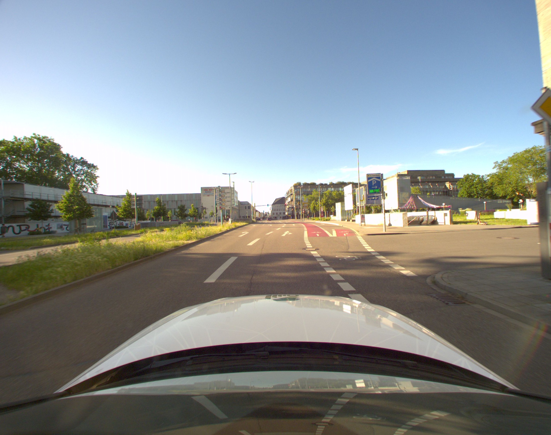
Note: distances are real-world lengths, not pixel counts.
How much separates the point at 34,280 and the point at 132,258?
2258mm

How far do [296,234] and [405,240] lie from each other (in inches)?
285

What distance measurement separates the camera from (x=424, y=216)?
72.8ft

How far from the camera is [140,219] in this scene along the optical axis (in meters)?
60.0

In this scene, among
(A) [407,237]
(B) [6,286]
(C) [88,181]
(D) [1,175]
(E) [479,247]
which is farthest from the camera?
(C) [88,181]

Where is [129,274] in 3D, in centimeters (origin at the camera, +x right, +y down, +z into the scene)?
(-406, 155, 559)

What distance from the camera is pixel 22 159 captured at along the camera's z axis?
1801 inches

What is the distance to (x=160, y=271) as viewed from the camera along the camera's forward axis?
19.0 ft

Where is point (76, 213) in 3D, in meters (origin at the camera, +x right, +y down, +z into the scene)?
(-22.75, -0.29, 23.13)

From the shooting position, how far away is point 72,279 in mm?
4758

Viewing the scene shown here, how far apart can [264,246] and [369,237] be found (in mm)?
6377

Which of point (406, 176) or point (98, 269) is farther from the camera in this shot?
point (406, 176)

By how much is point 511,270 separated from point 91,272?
33.8ft

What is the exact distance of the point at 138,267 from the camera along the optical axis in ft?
20.6

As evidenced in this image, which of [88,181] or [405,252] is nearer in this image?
[405,252]

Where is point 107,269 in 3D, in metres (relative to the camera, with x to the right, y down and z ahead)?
(-4.79, 1.45, 5.74)

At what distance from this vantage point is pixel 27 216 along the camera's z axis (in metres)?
35.0

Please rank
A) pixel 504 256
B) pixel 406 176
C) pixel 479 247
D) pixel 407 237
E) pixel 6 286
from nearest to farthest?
1. pixel 6 286
2. pixel 504 256
3. pixel 479 247
4. pixel 407 237
5. pixel 406 176

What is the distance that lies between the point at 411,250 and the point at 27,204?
5553cm

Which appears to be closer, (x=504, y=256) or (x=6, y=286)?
(x=6, y=286)

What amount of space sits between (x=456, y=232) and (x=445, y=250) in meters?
7.12

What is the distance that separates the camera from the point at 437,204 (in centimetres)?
6853

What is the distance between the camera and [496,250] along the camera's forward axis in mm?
7354
